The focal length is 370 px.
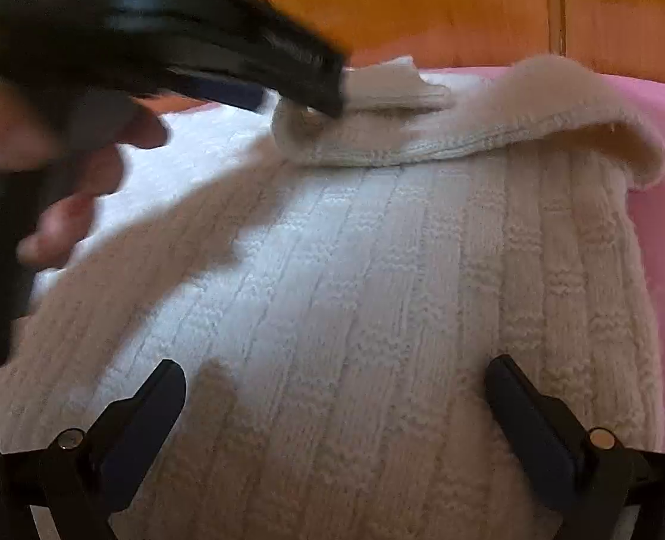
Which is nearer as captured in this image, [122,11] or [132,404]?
[122,11]

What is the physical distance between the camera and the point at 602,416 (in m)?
0.077

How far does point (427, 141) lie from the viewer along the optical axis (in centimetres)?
16.9

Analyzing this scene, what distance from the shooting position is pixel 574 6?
0.294 metres

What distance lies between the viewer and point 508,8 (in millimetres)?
328

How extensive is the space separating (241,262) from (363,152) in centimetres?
8.2

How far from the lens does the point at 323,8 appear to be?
377 millimetres

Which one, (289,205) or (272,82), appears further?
(289,205)

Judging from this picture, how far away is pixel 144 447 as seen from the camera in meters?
0.079

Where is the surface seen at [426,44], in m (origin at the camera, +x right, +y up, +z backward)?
(0.121, 0.288, -0.392)

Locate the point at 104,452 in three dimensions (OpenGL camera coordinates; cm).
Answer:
(-5.1, -4.2, -6.3)

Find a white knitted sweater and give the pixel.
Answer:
[393,310]

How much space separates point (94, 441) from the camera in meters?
0.065

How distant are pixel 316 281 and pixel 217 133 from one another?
19.2 cm

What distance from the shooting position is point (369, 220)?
155mm

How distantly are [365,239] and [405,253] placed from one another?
1.9 centimetres

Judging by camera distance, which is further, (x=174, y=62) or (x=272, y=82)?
(x=272, y=82)

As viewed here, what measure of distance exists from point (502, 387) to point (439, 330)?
0.031 metres
